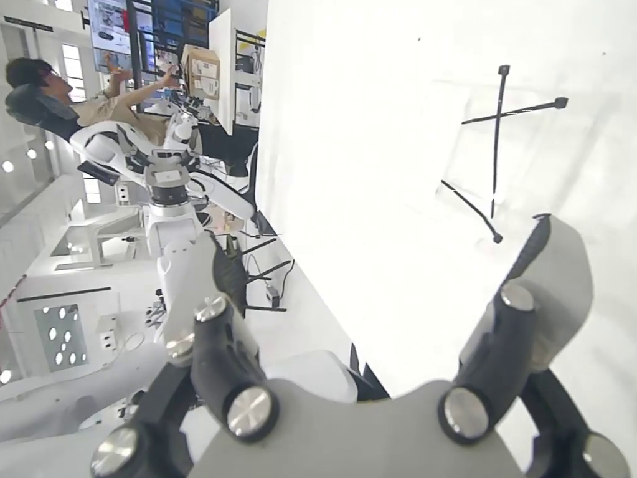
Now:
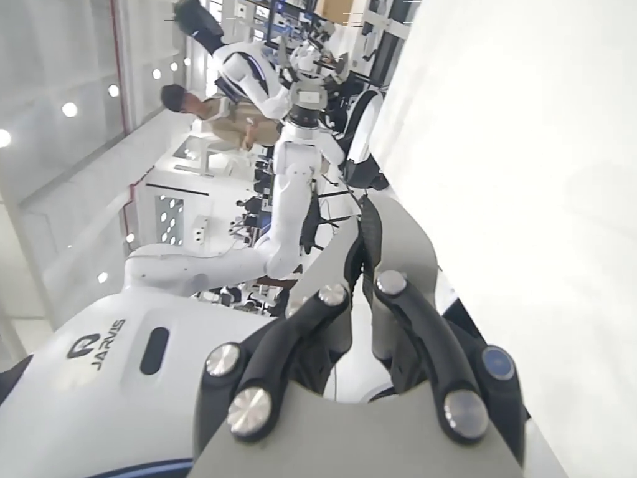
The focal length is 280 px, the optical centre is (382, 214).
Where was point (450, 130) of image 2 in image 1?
[307, 177]
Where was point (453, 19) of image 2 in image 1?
[287, 82]
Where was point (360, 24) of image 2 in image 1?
[230, 87]
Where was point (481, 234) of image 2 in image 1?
[346, 264]
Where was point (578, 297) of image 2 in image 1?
[407, 298]
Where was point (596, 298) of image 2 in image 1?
[415, 295]
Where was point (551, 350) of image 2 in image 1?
[404, 348]
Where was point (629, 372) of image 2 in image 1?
[441, 346]
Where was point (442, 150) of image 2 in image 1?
[306, 196]
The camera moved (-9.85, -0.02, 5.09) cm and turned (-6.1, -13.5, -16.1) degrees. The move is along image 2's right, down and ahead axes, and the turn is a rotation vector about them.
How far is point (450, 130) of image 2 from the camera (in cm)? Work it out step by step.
Match in image 1: (307, 177)
Lens distortion: small
Corrected for the turn = (307, 177) rotated by (6.1, 13.5, 16.1) degrees = (390, 138)
Shift in x = 390 - 450 = -60 px
Pixels from centre = 390 - 382 = 8 px
Depth = (focal length * move right - pixels from centre * move ahead) / shift = (280 * (-9.85) - 8 * 5.09) / (-60) = (-2758 - 40.72) / (-60) = -2798.72 / (-60) = 46.6 cm
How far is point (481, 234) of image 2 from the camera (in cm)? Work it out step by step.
Match in image 1: (346, 264)
Lens distortion: small
Corrected for the turn = (346, 264) rotated by (6.1, 13.5, 16.1) degrees = (403, 231)
Shift in x = 403 - 481 = -78 px
Pixels from centre = 403 - 382 = 21 px
Depth = (focal length * move right - pixels from centre * move ahead) / shift = (280 * (-9.85) - 21 * 5.09) / (-78) = (-2758 - 106.89) / (-78) = -2864.89 / (-78) = 36.7 cm
